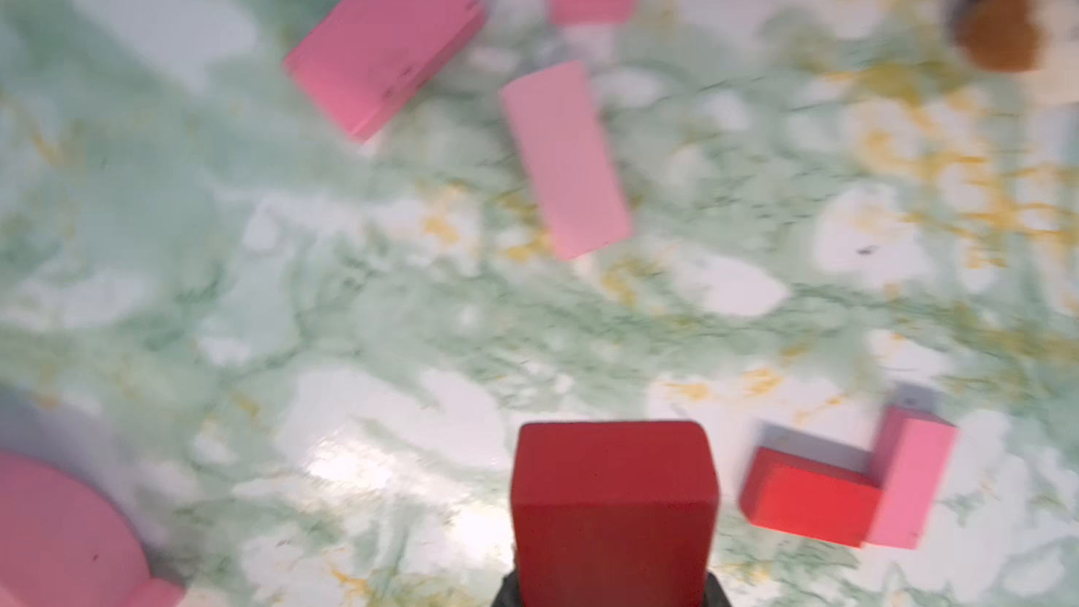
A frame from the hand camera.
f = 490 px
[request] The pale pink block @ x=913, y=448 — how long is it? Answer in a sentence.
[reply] I'd say 63 millimeters.
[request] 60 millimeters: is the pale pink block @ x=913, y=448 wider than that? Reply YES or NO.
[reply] NO
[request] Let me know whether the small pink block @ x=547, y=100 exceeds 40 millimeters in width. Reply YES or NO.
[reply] NO
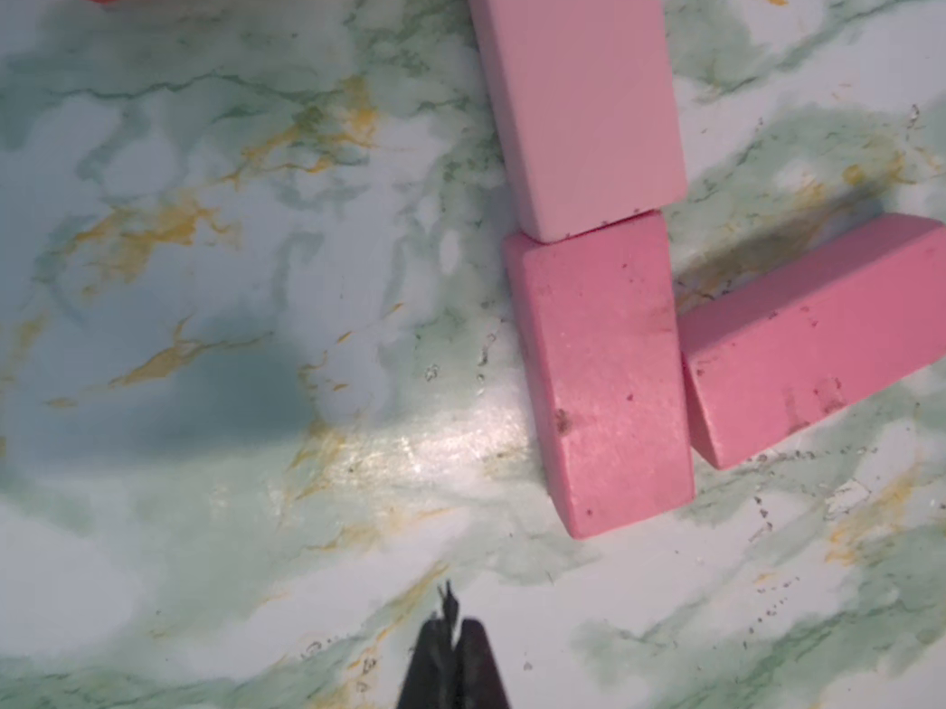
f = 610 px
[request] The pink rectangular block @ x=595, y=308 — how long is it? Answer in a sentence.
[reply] I'd say 61 millimeters.
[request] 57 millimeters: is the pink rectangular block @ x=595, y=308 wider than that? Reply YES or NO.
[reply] NO
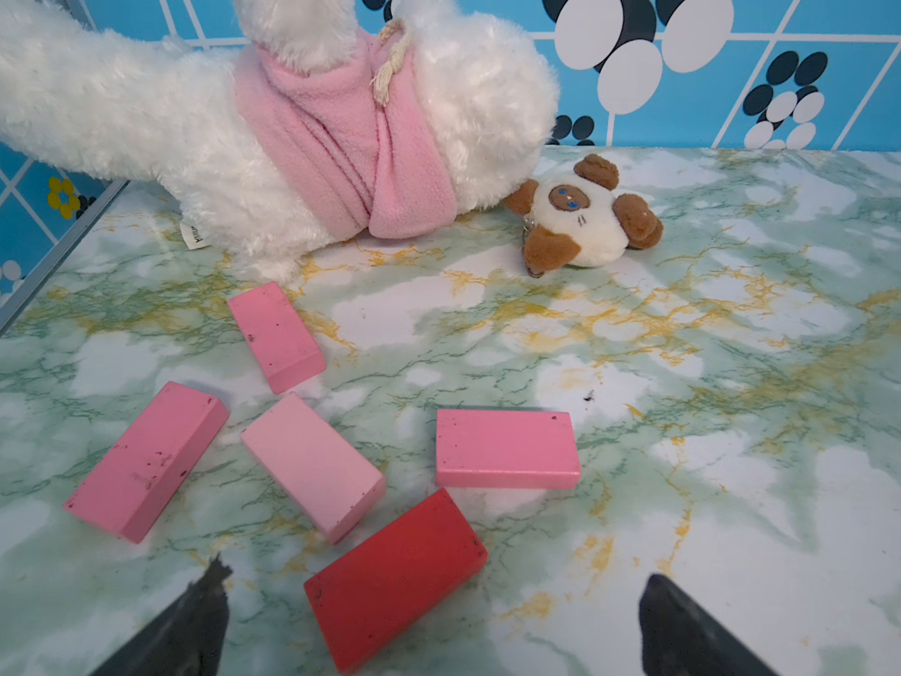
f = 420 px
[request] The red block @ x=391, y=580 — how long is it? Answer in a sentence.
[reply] I'd say 62 millimeters.
